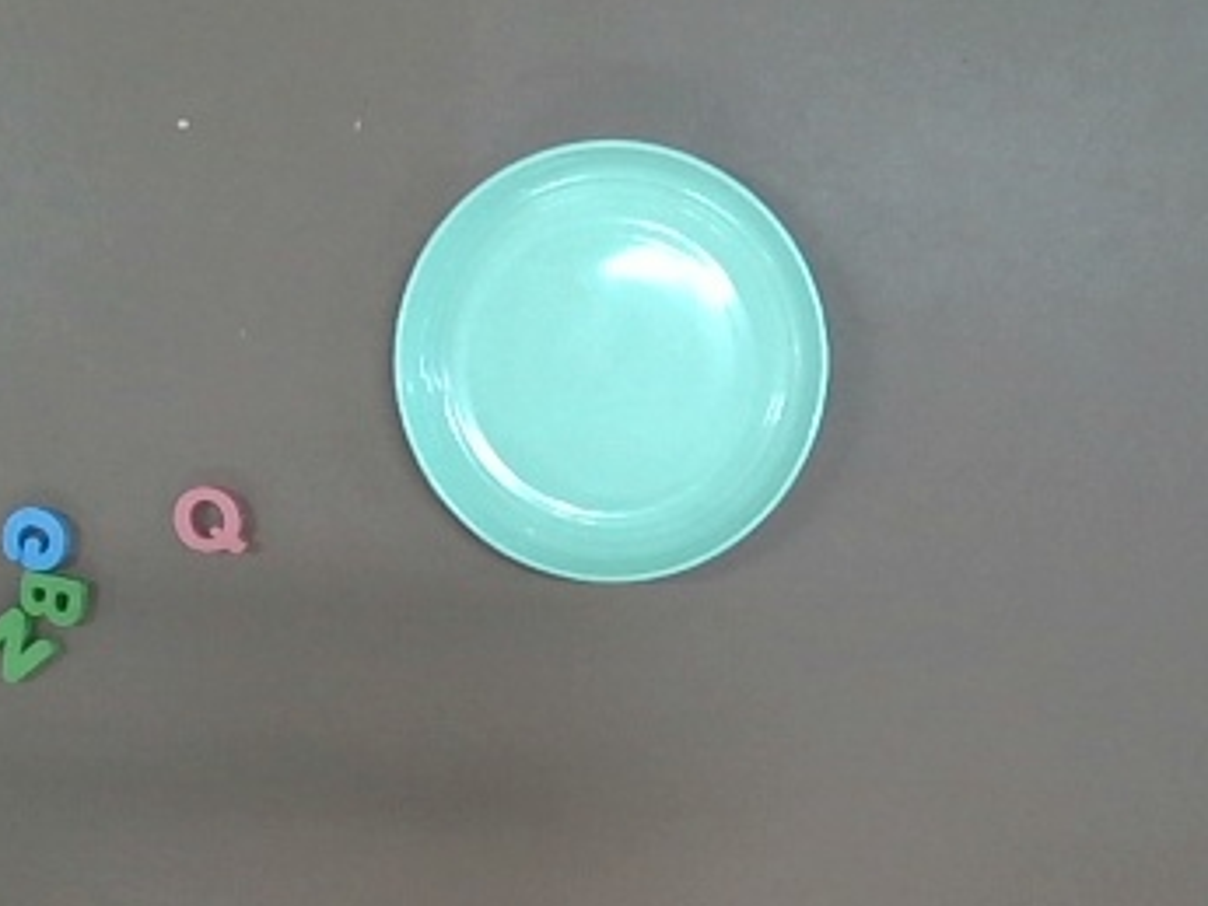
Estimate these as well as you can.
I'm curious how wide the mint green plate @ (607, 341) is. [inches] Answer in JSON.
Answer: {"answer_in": 7.7}
